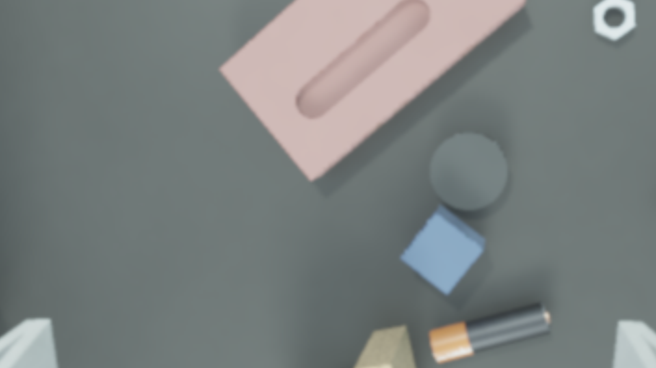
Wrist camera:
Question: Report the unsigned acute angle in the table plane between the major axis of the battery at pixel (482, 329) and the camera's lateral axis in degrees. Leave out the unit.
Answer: 18

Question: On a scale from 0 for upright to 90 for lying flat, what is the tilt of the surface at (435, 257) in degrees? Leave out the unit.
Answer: 90

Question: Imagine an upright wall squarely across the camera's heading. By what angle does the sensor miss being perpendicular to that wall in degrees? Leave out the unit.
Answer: 13

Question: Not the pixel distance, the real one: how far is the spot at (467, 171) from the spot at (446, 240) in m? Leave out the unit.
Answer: 0.04

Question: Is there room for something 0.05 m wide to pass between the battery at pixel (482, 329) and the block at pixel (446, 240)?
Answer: No

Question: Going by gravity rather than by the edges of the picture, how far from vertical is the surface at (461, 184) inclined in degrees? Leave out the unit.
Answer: 90

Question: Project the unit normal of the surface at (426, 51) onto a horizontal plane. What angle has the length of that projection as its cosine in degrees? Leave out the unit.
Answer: 90

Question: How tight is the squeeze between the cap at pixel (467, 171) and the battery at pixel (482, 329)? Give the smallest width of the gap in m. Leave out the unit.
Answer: 0.06

